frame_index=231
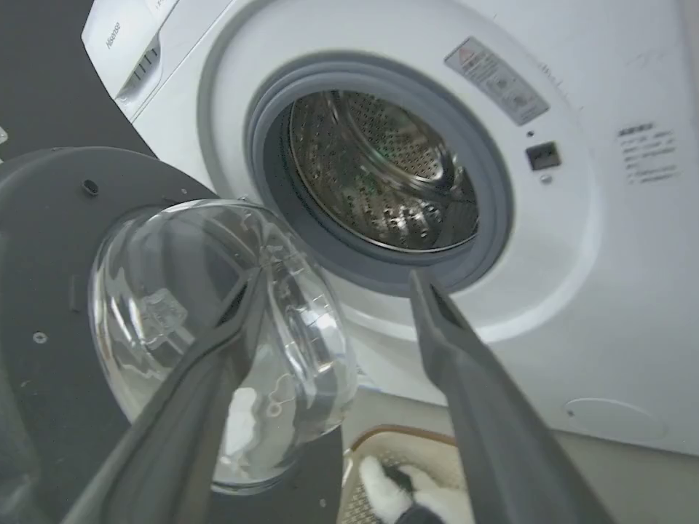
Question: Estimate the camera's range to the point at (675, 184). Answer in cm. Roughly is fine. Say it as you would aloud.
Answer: twenty-five centimetres

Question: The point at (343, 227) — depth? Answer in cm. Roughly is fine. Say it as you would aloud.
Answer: sixty centimetres

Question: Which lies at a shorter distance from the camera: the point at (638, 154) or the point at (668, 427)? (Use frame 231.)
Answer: the point at (638, 154)

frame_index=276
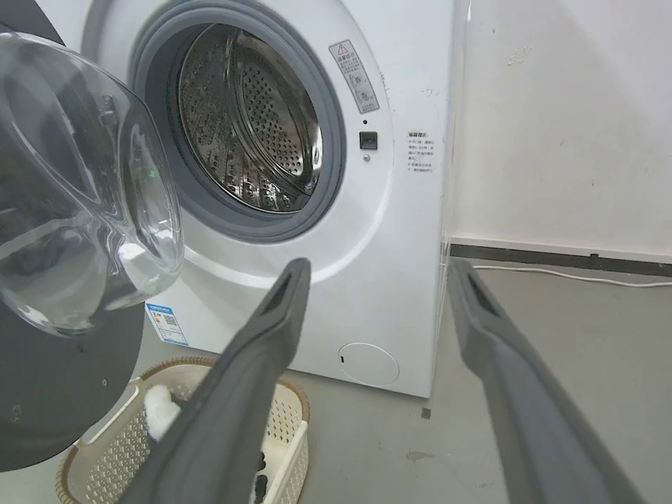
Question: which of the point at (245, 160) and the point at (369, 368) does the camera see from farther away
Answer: the point at (245, 160)

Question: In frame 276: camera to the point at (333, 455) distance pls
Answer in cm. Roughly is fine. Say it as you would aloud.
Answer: fifty-eight centimetres

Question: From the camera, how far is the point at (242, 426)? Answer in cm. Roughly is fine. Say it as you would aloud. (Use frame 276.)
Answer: seven centimetres

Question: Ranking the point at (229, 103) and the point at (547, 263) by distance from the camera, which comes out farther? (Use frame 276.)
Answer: the point at (547, 263)

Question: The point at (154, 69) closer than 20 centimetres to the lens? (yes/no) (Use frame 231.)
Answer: no

